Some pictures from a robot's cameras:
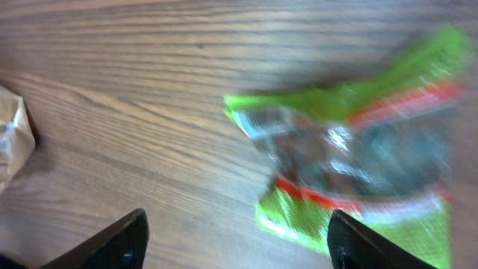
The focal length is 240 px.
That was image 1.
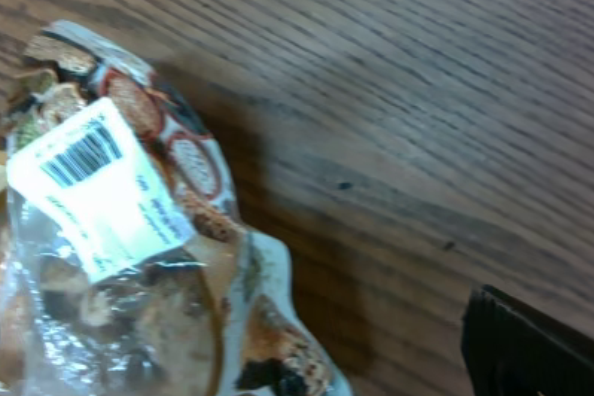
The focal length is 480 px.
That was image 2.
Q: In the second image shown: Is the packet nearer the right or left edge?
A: Left.
